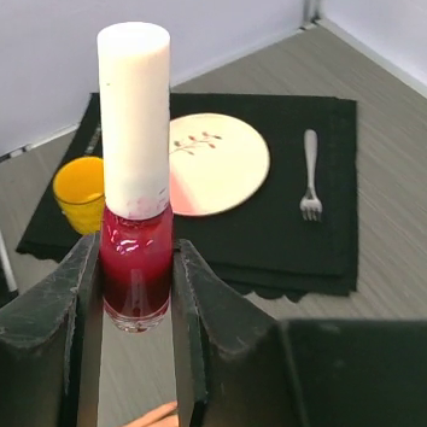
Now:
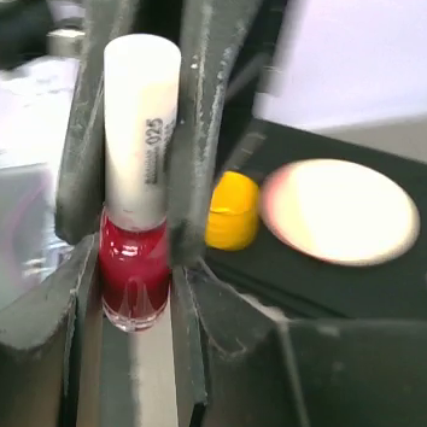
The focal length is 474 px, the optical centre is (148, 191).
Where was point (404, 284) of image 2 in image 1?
[272, 214]
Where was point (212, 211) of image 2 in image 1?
[75, 203]
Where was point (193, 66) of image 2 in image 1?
moved
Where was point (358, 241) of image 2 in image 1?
[224, 187]
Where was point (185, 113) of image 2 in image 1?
moved
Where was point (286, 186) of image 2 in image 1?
hidden
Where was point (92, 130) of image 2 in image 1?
moved
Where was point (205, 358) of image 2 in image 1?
on the gripper
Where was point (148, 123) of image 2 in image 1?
moved
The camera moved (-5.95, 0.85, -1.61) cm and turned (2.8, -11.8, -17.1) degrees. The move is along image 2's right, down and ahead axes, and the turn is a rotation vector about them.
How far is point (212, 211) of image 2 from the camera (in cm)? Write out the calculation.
In image 1: (75, 203)
Lens distortion: small
Corrected for the turn = (75, 203) rotated by (-2.8, 11.8, 17.1) degrees = (168, 218)
Parallax in x = 168 - 212 = -44 px
Pixels from centre = 168 - 148 = 20 px
Depth = (focal length × move right - pixels from centre × move ahead) / parallax = (474 × (-5.95) - 20 × (-1.61)) / (-44) = (-2820.3 - (-32.2)) / (-44) = -2788.1 / (-44) = 63.4 cm
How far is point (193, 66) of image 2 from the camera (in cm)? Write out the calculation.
In image 1: it moved, so can't triangulate
Estimated depth ≈ 10.0 cm
